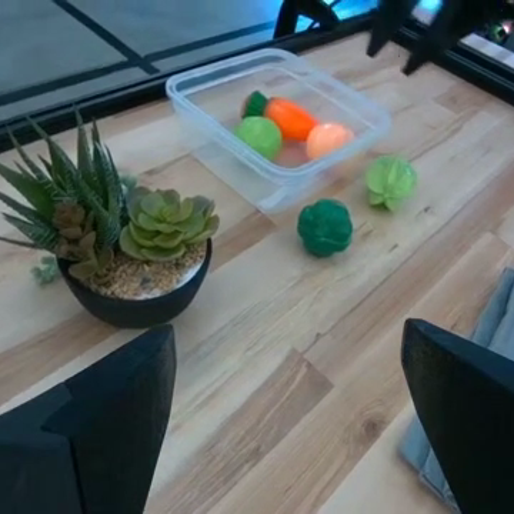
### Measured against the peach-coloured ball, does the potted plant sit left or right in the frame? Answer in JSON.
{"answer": "left"}

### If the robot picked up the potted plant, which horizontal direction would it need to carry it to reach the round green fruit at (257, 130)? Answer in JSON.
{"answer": "right"}

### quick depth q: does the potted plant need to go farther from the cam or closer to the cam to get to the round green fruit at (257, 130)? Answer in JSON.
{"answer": "farther"}

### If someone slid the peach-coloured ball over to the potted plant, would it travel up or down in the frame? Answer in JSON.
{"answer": "down"}

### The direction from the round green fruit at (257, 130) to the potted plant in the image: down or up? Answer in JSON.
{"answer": "down"}

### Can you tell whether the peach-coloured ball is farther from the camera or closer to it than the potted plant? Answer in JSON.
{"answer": "farther"}

